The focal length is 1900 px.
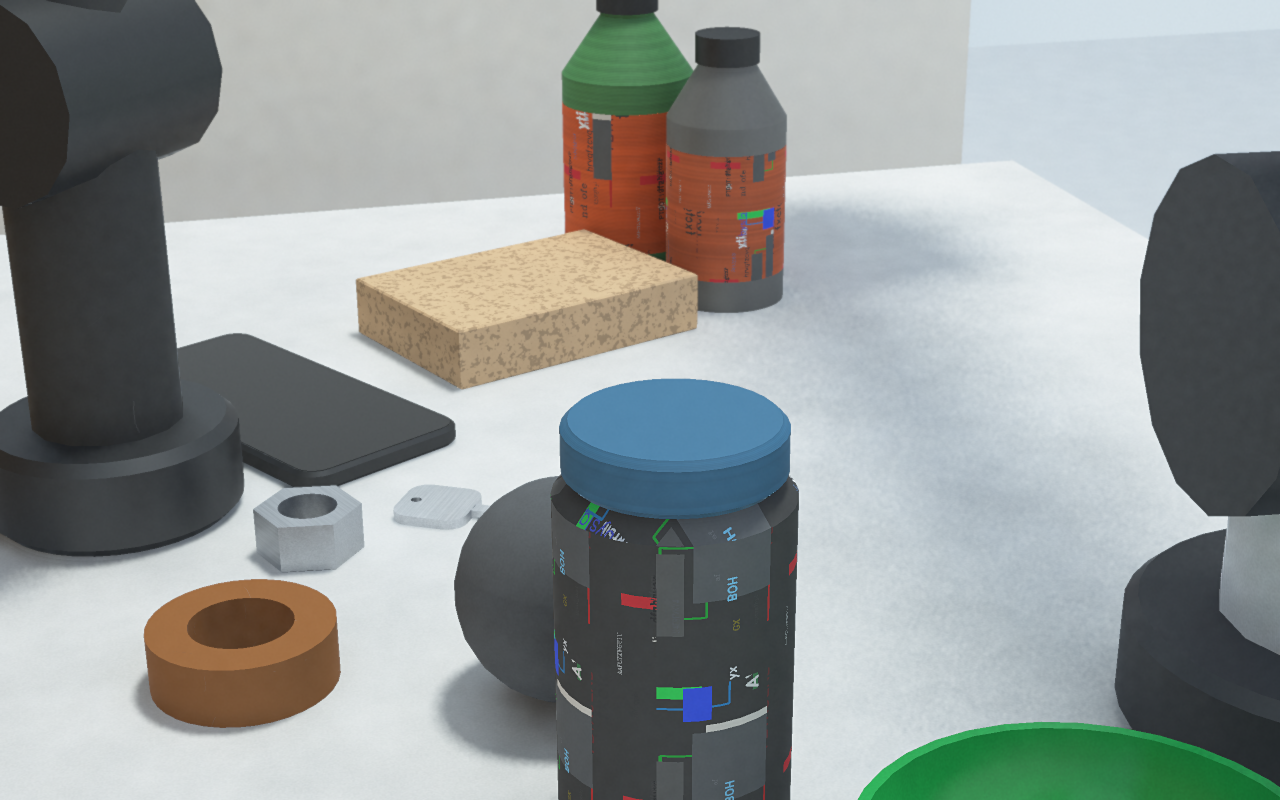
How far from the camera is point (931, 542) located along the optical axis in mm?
662

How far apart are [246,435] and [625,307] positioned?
0.187 metres

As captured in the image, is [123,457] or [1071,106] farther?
[1071,106]

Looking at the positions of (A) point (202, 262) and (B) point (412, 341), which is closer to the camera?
(B) point (412, 341)

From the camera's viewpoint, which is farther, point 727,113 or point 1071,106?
point 1071,106

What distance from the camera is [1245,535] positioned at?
523 millimetres

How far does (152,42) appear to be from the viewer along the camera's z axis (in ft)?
2.041

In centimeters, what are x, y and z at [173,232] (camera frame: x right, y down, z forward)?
(-24.9, -8.9, 101.2)

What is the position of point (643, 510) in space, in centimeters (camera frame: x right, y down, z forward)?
(0.1, 2.6, 44.5)

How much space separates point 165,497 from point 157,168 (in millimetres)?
113

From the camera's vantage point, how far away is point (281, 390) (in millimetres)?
777

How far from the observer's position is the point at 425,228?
1.017 metres

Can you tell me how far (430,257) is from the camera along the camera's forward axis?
0.969 metres

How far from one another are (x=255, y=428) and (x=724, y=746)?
0.329 meters

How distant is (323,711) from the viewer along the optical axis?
1.838 feet

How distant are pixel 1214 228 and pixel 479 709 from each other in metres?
0.249

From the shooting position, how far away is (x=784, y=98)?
1.199 meters

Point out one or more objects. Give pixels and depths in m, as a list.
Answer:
- bottle (620, 125): 0.898 m
